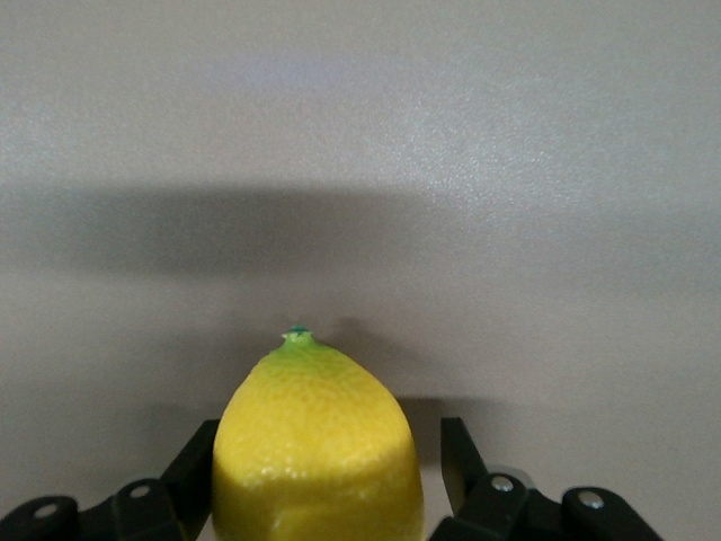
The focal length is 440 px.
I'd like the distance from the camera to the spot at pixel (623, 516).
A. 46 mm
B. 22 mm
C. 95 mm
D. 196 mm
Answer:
C
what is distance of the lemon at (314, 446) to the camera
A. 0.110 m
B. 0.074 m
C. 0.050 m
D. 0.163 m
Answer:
A
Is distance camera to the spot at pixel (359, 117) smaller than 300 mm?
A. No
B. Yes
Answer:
B
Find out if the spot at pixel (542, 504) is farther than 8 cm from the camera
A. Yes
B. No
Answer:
A
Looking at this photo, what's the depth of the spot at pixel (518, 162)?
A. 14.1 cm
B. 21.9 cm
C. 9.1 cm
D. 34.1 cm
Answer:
A
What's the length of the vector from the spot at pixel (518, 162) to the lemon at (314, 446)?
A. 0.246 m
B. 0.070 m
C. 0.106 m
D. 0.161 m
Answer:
C
